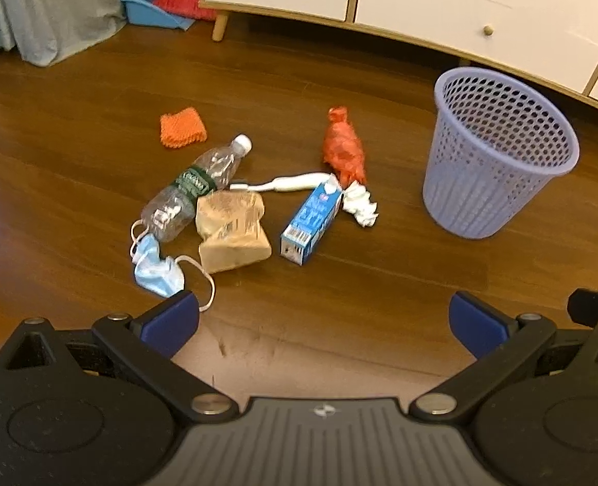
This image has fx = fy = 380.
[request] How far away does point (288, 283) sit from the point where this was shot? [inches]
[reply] 21.8 in.
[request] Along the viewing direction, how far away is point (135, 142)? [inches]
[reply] 27.1 in.
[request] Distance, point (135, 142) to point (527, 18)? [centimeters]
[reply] 86.8 cm.
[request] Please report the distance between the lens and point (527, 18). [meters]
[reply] 0.618 m.
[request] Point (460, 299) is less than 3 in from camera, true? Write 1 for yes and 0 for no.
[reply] 0
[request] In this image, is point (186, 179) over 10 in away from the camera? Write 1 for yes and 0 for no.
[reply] 1
